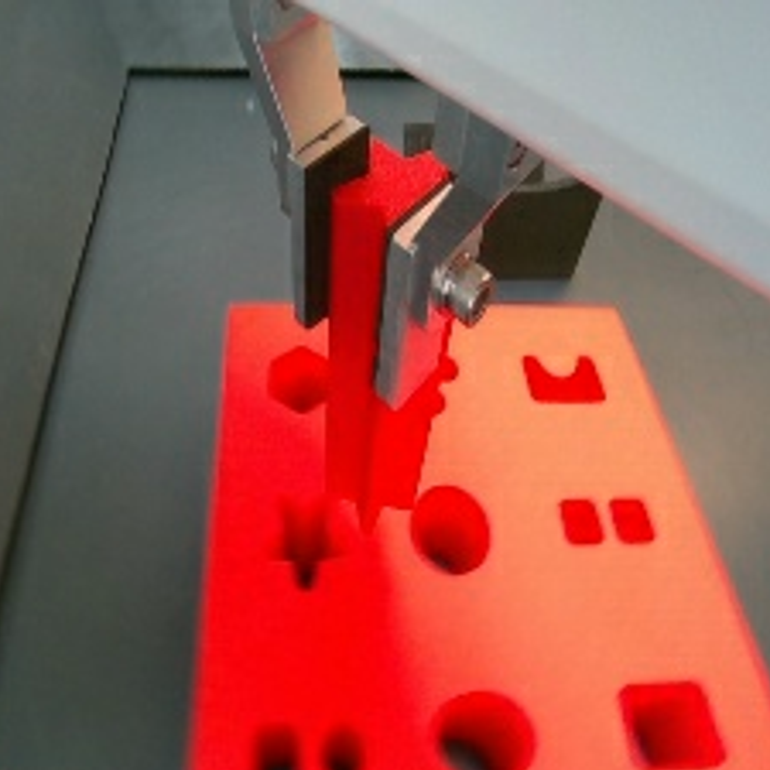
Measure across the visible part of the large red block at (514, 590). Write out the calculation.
Real span ≈ 23.0 cm
Endpoints: (207, 590), (730, 590)
Apparent span = 730 − 207 = 523 px
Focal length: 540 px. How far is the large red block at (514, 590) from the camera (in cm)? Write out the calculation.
Distance from the camera = focal length × real span / apparent span = 540 × 23.0 / 523 = 23.7 cm
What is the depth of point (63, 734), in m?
0.245
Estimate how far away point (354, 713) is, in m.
0.205
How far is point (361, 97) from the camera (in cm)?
52.3
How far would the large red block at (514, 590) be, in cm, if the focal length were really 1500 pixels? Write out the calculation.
Distance from the camera = focal length × real span / apparent span = 1500 × 23.0 / 523 = 66.0 cm
